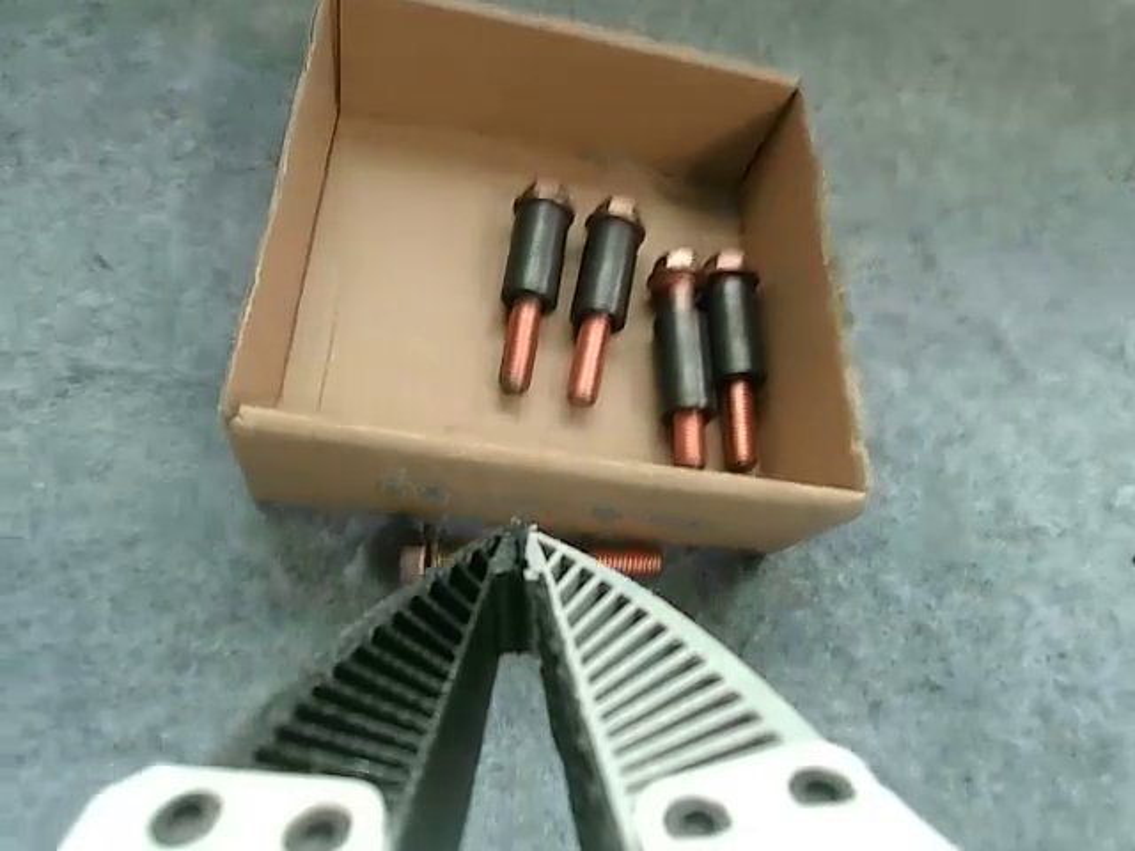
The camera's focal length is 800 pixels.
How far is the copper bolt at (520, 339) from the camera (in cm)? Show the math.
Actual size: about 3.1 cm
Endpoints: (513, 394), (527, 298)
Size in the image = sqrt((527 - 513)^2 + (394 - 298)^2) = 97 px
Distance from the camera = focal length * actual size / size in the image = 800 * 3.1 / 97 = 25.6 cm
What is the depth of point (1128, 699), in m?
0.247
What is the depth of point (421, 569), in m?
0.208
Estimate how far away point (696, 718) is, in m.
0.088
